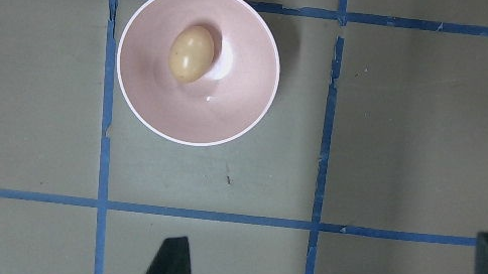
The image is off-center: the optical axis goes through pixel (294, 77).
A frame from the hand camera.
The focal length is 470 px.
> With axes x right, y down, z forward, give the vector in centimeters that goes from the camera to the egg.
(-10.2, -3.0, 46.6)
